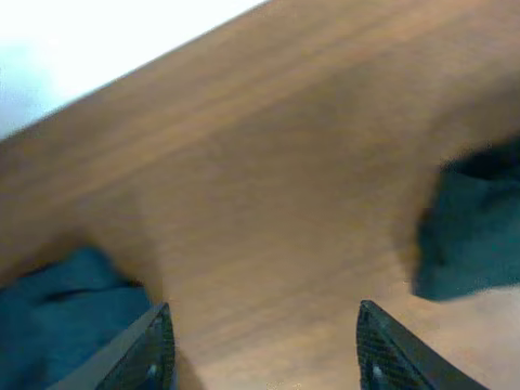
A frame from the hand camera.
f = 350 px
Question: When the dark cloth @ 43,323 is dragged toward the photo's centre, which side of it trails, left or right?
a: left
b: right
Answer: a

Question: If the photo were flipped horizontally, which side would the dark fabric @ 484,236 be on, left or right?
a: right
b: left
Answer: b

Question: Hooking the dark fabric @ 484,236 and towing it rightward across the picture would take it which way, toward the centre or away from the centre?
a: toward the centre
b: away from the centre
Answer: b

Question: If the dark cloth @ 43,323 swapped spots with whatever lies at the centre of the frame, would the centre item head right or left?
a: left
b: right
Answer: a

